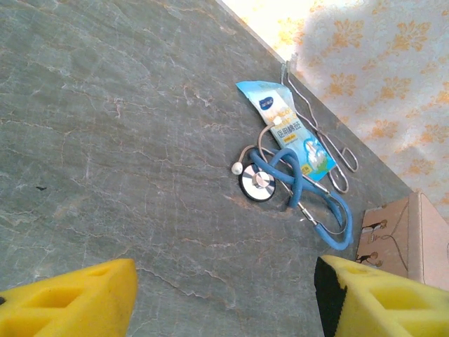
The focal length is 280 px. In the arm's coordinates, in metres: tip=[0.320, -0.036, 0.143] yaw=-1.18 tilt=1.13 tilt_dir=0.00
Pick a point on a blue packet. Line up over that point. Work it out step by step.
Blue packet: pixel (287, 130)
Where the gripper would land: (104, 301)
Gap right in the image ≈ 0.193 m
Gap up in the image ≈ 0.223 m
Image right, in the arm's axes = (cos(yaw), sin(yaw)) = (cos(-1.18), sin(-1.18)) = (0.381, -0.925)
Image up, in the arm's axes = (-sin(yaw), cos(yaw)) = (0.925, 0.381)
Move = gap right × image right + gap up × image up = 0.193 × (0.381, -0.925) + 0.223 × (0.925, 0.381) = (0.280, -0.094) m
Goal = tip + move = (0.320, -0.036) + (0.280, -0.094) = (0.600, -0.130) m
Length of the move = √(0.280² + (-0.094)²) = 0.295 m
Lined up before moving (within 0.02 m)? 0.295 ≥ 0.02, so no
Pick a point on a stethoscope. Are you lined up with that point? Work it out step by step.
Stethoscope: pixel (295, 189)
Where the gripper would land: (104, 301)
Gap right in the image ≈ 0.173 m
Gap up in the image ≈ 0.121 m
Image right, in the arm's axes = (cos(yaw), sin(yaw)) = (cos(-1.18), sin(-1.18)) = (0.381, -0.925)
Image up, in the arm's axes = (-sin(yaw), cos(yaw)) = (0.925, 0.381)
Move = gap right × image right + gap up × image up = 0.173 × (0.381, -0.925) + 0.121 × (0.925, 0.381) = (0.178, -0.114) m
Goal = tip + move = (0.320, -0.036) + (0.178, -0.114) = (0.498, -0.150) m
Length of the move = √(0.178² + (-0.114)²) = 0.211 m
Lined up (within 0.02 m)? 0.211 ≥ 0.02, so no
